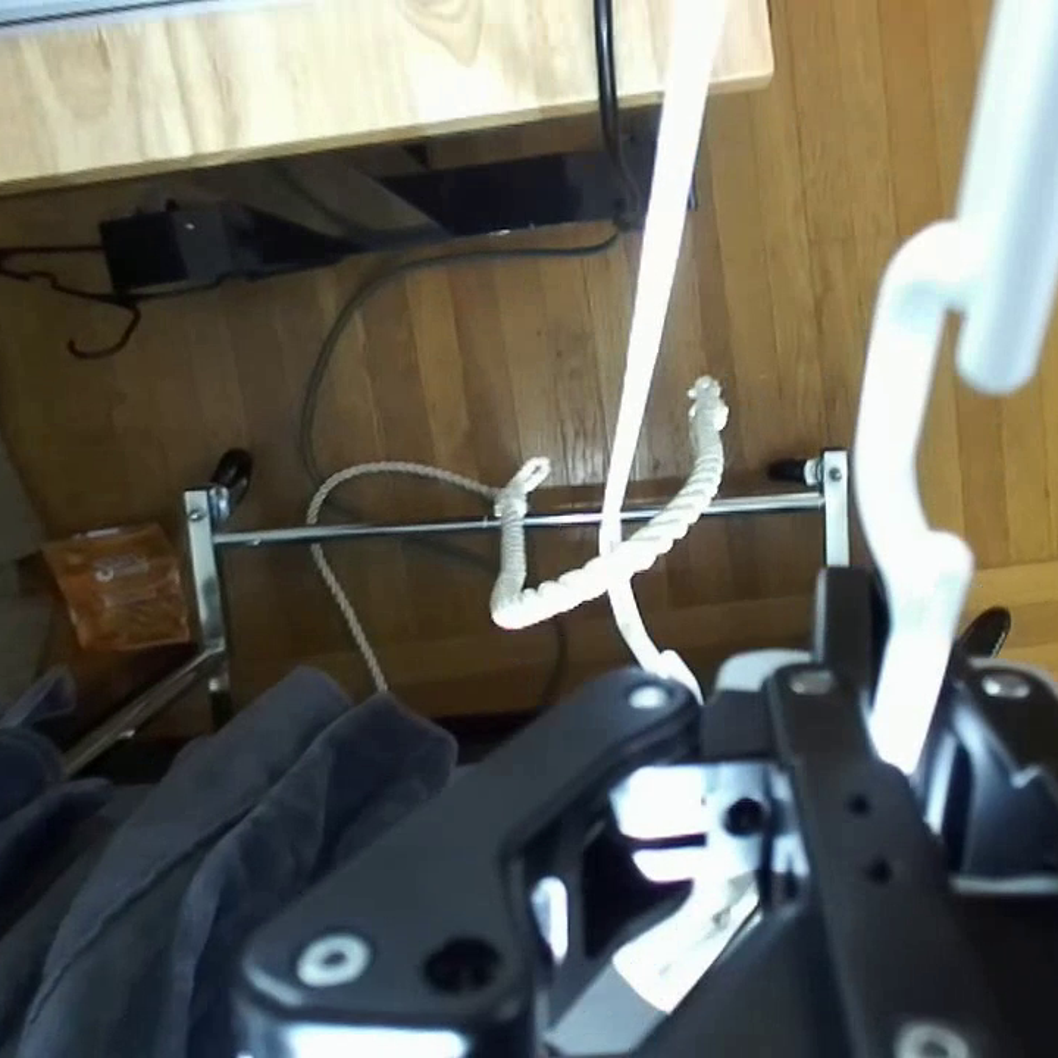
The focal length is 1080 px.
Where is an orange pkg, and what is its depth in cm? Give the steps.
Location: (115, 563)
Edge pixels: (106, 529), (126, 649)
Size in pixels = √((126 - 106)² + (649 - 529)²) = 122 px
Actual size ≈ 15.1 cm
Depth = focal length × actual size / size in pixels = 1080 × 15.1 / 122 = 133.7 cm
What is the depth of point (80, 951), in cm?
49.4
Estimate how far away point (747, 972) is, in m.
0.087
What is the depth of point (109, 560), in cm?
127.3
